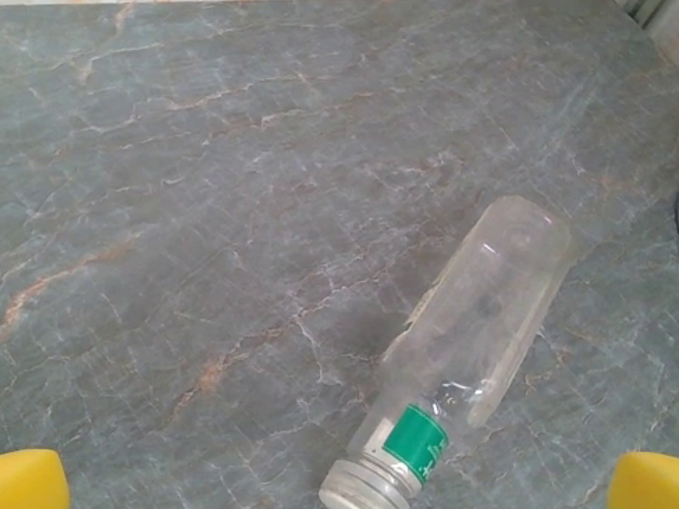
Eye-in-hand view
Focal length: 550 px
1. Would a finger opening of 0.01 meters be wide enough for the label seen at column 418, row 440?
no
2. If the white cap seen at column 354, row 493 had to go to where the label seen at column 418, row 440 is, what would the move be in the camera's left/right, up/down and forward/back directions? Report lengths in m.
right by 0.030 meters, up by 0.020 meters, forward by 0.013 meters
